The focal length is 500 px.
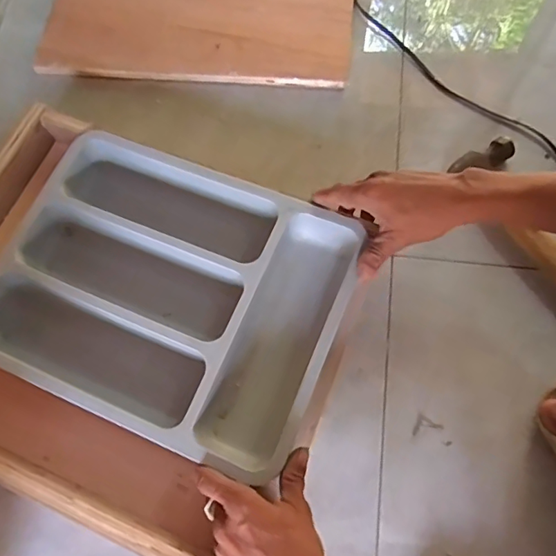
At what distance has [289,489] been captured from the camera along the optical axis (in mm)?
440

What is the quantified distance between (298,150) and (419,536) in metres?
0.453

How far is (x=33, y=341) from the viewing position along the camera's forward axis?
541 mm

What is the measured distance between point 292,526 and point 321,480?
100 millimetres

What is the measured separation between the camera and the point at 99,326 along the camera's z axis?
54.3 centimetres

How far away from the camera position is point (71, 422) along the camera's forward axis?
1.765ft

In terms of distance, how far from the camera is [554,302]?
559 mm

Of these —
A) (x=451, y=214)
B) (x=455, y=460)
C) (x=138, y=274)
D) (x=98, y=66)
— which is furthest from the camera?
(x=98, y=66)

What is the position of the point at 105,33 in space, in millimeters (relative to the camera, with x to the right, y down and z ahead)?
(-245, -348, 706)

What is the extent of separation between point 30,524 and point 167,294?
0.891 ft

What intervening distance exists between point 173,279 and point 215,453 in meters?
0.202

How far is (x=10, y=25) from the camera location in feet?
2.428

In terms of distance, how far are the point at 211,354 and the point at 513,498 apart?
1.078 feet

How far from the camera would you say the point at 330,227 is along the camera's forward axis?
1.768 feet

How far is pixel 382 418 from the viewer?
0.526 meters

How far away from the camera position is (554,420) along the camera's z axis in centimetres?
49.4

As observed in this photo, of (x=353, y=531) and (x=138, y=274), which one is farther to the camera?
(x=138, y=274)

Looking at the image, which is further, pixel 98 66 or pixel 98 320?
pixel 98 66

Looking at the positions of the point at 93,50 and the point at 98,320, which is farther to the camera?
the point at 93,50

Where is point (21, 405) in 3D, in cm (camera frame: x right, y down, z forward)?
(-27.6, 13.7, 54.0)

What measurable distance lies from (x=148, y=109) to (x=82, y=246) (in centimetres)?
22.1

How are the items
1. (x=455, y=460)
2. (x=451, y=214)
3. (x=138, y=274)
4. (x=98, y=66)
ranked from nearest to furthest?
(x=451, y=214)
(x=455, y=460)
(x=138, y=274)
(x=98, y=66)

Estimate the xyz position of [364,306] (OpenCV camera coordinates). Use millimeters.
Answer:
(94, 31, 553)
